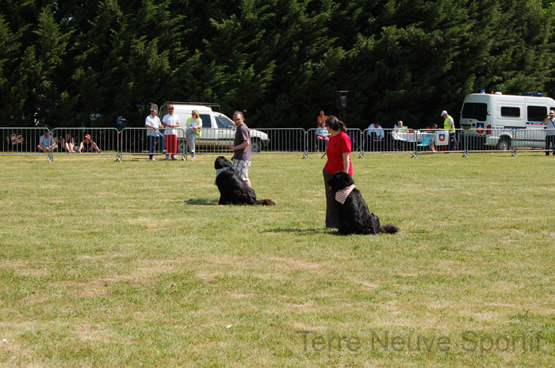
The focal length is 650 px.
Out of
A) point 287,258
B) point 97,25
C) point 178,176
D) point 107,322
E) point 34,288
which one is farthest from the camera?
point 97,25

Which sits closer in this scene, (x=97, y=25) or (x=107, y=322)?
(x=107, y=322)

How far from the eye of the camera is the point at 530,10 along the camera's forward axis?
131ft

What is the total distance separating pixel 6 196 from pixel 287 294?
329 inches

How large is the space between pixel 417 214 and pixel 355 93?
2368 cm

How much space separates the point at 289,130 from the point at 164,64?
6.54 metres

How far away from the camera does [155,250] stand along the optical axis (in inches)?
286

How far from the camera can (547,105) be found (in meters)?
31.3

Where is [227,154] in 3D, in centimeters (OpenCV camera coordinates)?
(-183, -109, 2402)

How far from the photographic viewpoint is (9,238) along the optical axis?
786 cm

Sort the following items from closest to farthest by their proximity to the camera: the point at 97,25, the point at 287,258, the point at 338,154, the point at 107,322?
1. the point at 107,322
2. the point at 287,258
3. the point at 338,154
4. the point at 97,25

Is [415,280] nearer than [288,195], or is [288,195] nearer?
[415,280]

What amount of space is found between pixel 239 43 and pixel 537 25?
20.5m

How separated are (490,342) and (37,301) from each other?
347cm

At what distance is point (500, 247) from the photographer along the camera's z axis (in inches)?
293

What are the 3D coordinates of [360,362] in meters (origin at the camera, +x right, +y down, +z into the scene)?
(0.51, 1.10, 3.99)

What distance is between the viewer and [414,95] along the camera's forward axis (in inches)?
1318

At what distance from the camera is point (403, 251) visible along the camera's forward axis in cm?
726

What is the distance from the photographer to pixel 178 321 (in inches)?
187

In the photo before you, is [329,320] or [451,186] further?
[451,186]

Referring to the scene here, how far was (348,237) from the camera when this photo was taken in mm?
8078

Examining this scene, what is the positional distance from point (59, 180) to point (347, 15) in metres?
22.2

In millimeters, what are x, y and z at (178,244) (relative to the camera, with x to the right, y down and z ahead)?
(-1156, 715, 7598)
